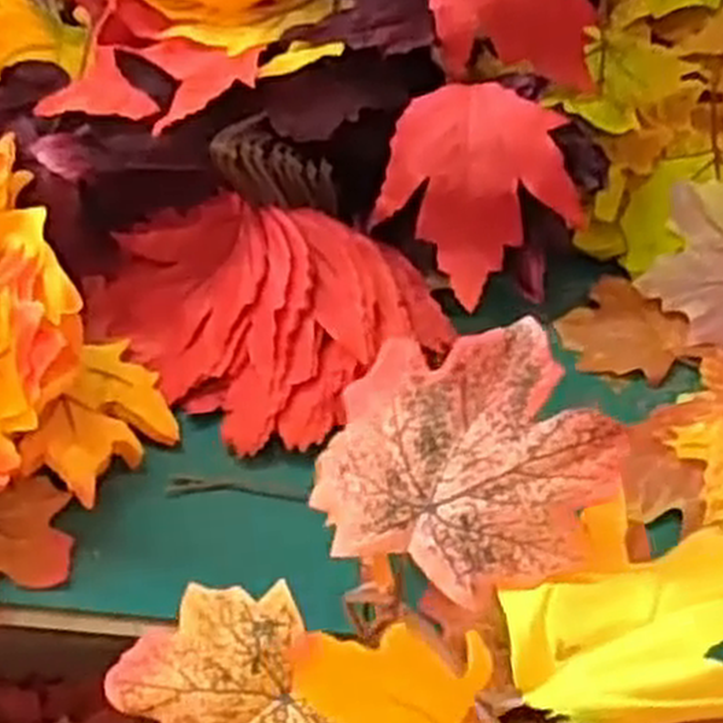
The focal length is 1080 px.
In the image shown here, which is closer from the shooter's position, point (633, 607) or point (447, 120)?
point (633, 607)

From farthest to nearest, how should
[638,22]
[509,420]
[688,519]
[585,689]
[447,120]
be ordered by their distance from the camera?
[638,22]
[447,120]
[688,519]
[509,420]
[585,689]

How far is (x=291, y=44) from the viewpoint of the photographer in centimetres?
49.2

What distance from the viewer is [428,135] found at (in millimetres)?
471

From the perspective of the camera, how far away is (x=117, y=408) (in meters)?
0.473

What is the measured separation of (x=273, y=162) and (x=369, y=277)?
6.4 cm

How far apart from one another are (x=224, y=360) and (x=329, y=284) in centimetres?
5.7

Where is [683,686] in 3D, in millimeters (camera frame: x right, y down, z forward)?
(76, 77, 246)

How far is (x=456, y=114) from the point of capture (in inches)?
18.52

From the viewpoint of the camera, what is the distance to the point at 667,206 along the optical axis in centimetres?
50.5

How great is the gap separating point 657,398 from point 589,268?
89mm

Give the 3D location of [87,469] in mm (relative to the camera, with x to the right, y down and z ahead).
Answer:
(-109, 43, 433)

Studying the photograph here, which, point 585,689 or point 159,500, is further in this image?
point 159,500

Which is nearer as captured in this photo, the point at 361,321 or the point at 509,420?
the point at 509,420

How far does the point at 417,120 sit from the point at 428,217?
0.042 meters

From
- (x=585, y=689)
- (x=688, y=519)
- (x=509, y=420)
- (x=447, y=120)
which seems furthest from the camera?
(x=447, y=120)

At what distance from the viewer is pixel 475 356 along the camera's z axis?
0.306 metres

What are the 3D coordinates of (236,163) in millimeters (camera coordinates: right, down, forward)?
(-53, -85, 475)

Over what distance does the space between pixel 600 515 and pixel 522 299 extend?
8.78 inches

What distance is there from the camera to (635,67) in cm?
52.2

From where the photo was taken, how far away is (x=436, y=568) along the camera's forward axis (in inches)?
11.32

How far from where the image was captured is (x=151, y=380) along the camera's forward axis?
482mm

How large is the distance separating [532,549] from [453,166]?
233 millimetres
